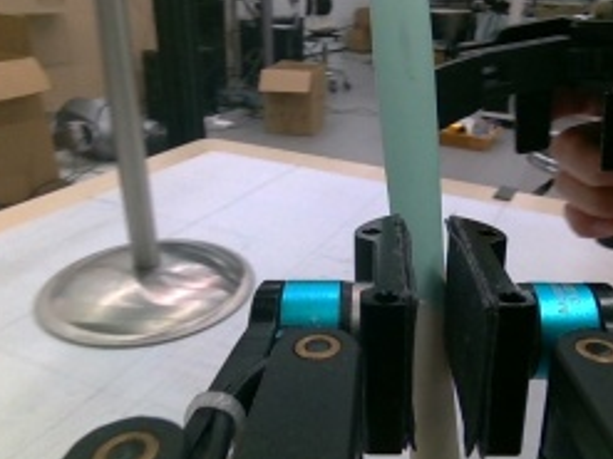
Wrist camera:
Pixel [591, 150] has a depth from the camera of 23.3 cm.
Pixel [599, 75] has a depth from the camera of 20.8 cm.
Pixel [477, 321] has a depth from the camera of 7.7 cm.
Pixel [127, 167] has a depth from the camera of 36.9 cm.
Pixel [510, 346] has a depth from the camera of 7.2 cm.
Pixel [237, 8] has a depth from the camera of 354.9 cm.
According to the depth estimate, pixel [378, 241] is 9.1 cm from the camera.
